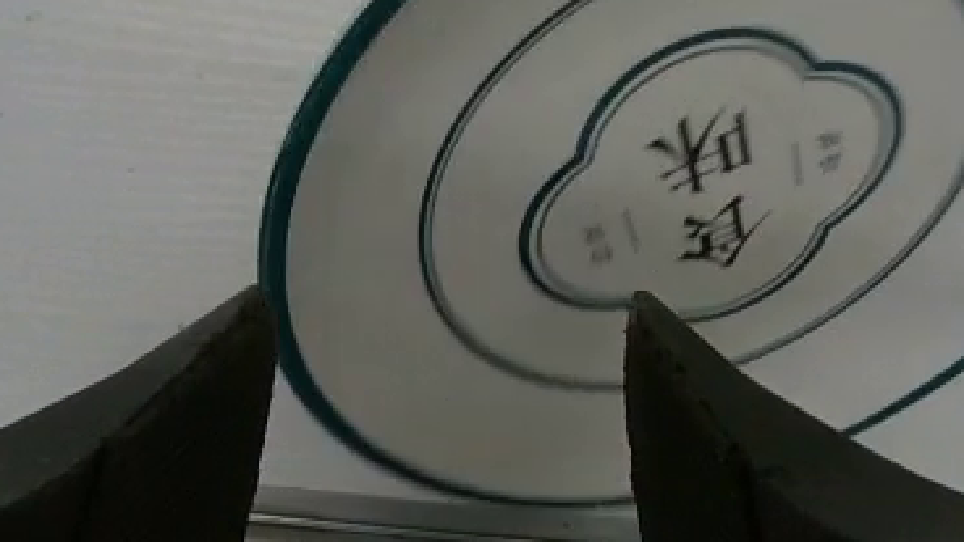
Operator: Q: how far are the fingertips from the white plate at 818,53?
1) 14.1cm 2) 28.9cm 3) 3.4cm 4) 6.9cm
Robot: 1
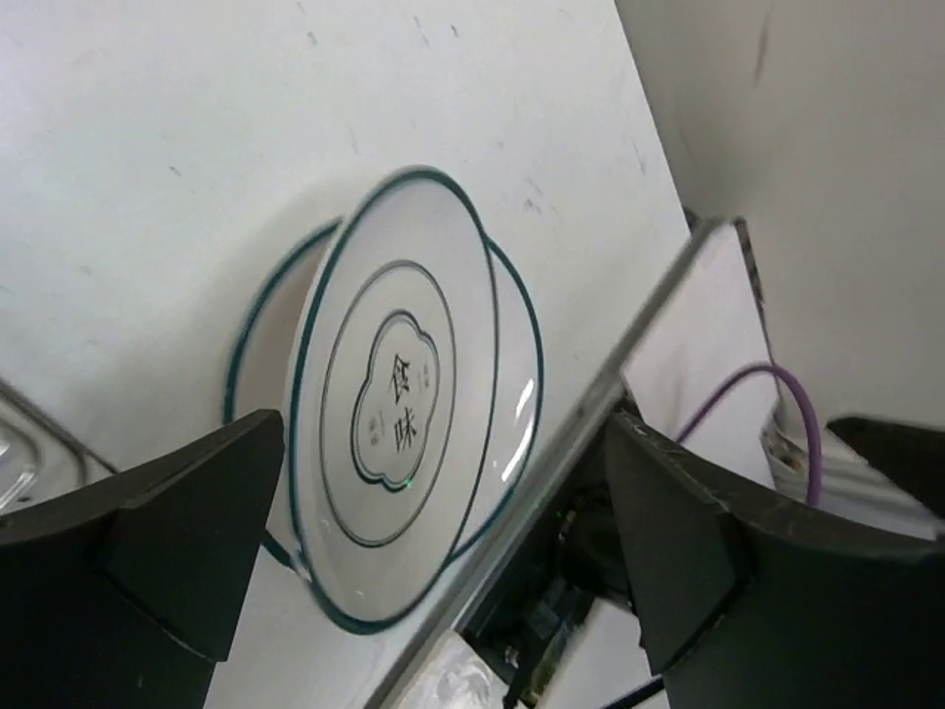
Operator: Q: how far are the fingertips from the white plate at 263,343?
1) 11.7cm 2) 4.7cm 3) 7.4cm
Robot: 1
